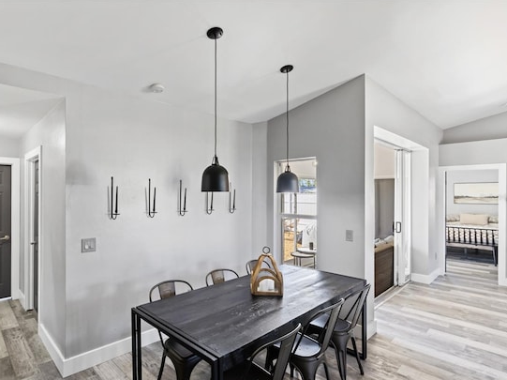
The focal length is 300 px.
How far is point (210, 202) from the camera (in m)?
3.82
